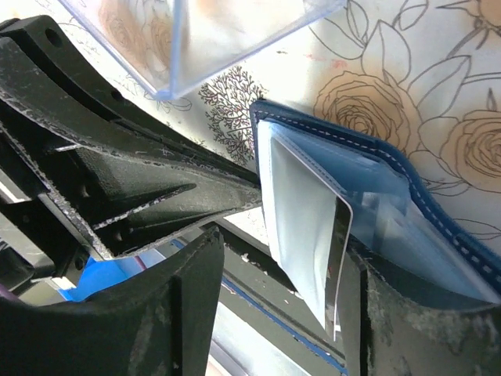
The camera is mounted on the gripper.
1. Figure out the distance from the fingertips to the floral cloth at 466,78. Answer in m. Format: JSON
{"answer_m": 0.093}
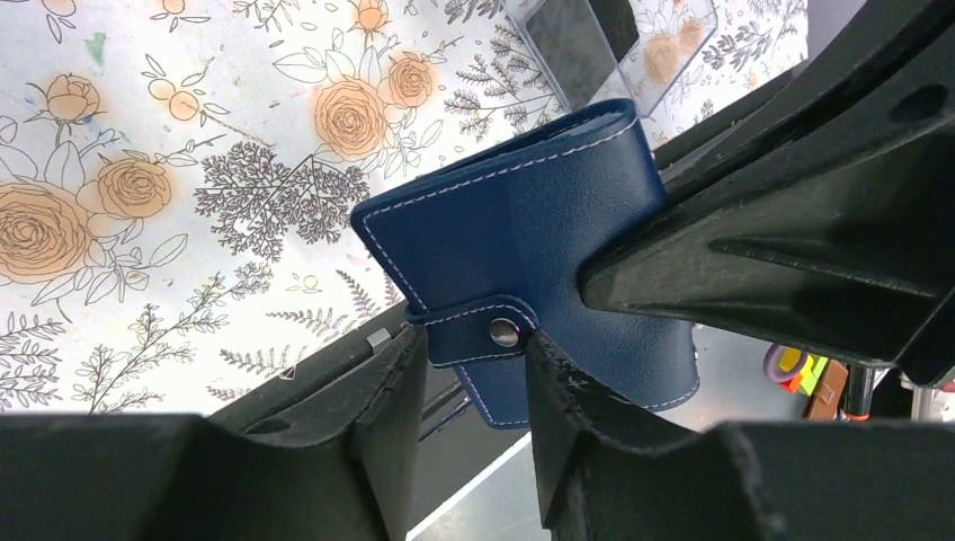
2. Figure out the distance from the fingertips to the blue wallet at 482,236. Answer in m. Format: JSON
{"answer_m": 0.039}
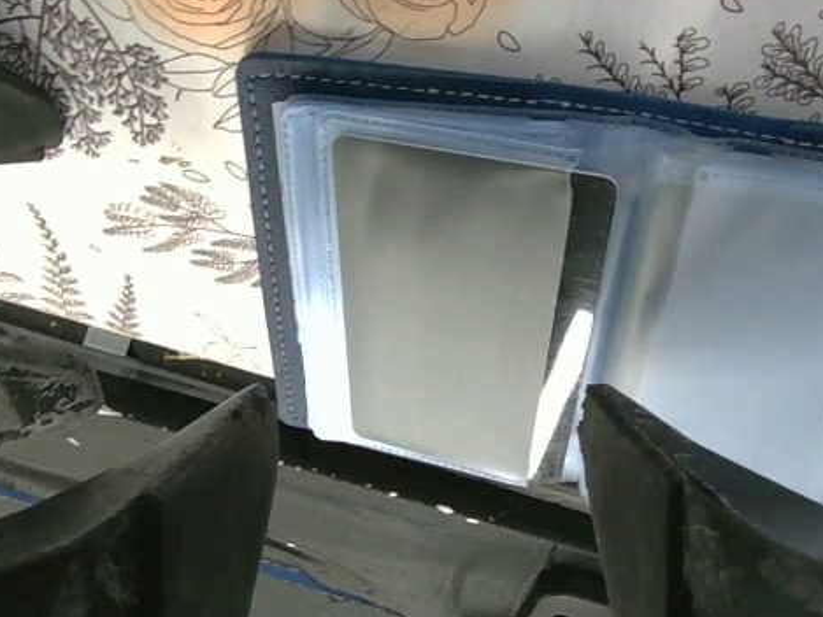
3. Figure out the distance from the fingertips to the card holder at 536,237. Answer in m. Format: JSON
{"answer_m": 0.038}
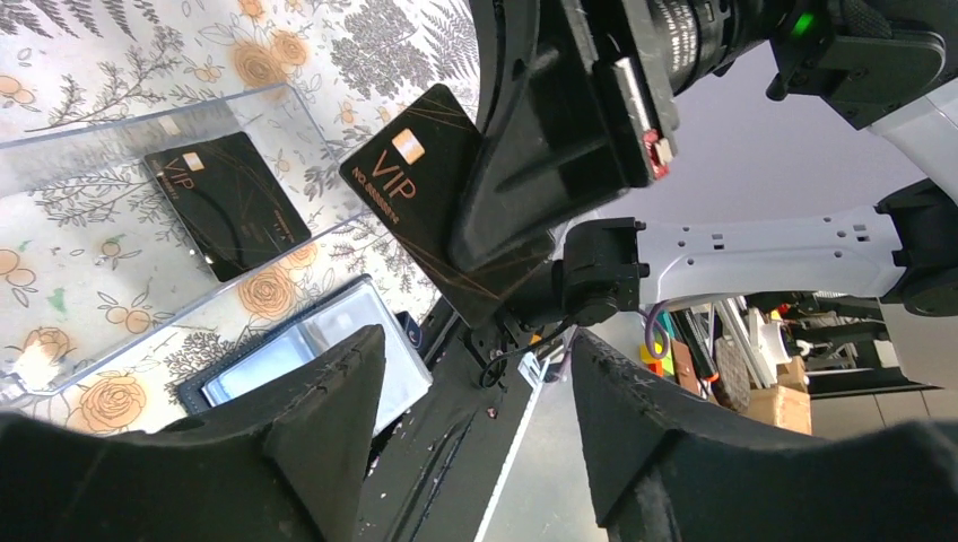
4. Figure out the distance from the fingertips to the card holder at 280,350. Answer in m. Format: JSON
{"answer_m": 0.206}
